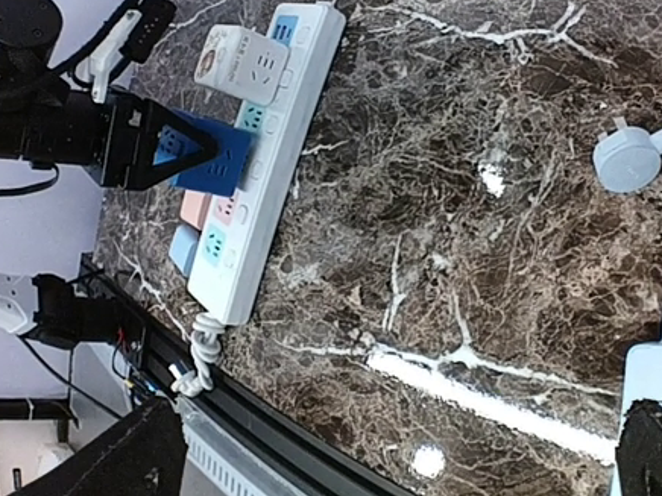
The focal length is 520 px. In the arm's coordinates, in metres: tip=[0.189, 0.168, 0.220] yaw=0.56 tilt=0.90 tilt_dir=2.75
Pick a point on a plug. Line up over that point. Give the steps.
Plug: at (626, 156)
Where the gripper would land: (633, 341)
Error right in the picture ≈ 0.009 m
Error up in the picture ≈ 0.097 m
Picture right, in the arm's axes = (cos(yaw), sin(yaw)) = (cos(0.56), sin(0.56)) = (0.847, 0.531)
Picture up, in the arm's axes = (-sin(yaw), cos(yaw)) = (-0.531, 0.847)
Move = error right × picture right + error up × picture up = 0.009 × (0.847, 0.531) + 0.097 × (-0.531, 0.847) = (-0.044, 0.087) m
Goal = tip + move = (0.189, 0.168) + (-0.044, 0.087) = (0.145, 0.255) m
Distance to move = √((-0.044)² + 0.087²) = 0.097 m
Lined up before the move (within 0.02 m)? 0.097 ≥ 0.02, so no
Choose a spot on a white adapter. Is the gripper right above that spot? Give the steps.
White adapter: at (242, 64)
Where the gripper would land: (633, 341)
Error right in the picture ≈ -0.268 m
Error up in the picture ≈ 0.215 m
Picture right, in the arm's axes = (cos(yaw), sin(yaw)) = (cos(0.56), sin(0.56)) = (0.847, 0.531)
Picture up, in the arm's axes = (-sin(yaw), cos(yaw)) = (-0.531, 0.847)
Move = error right × picture right + error up × picture up = -0.268 × (0.847, 0.531) + 0.215 × (-0.531, 0.847) = (-0.341, 0.040) m
Goal = tip + move = (0.189, 0.168) + (-0.341, 0.040) = (-0.152, 0.208) m
Distance to move = √((-0.341)² + 0.040²) = 0.343 m
Lined up (within 0.02 m)? 0.343 ≥ 0.02, so no
